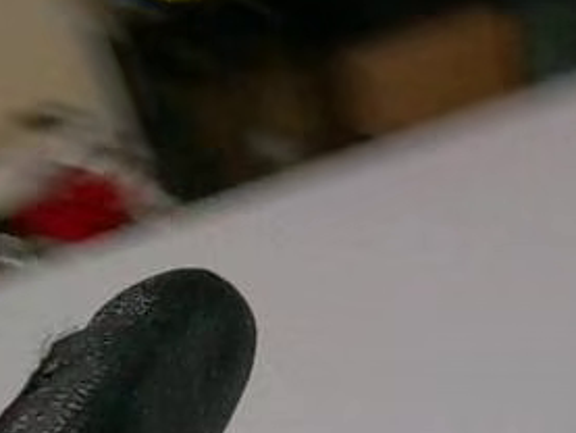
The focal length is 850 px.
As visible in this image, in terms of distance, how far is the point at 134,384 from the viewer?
0.08 m

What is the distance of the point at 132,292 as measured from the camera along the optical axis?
9.4cm

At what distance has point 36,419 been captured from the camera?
0.234 ft

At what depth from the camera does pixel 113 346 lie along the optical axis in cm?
8.0

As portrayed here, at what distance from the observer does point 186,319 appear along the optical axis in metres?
0.09

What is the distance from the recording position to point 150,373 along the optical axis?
0.08 metres
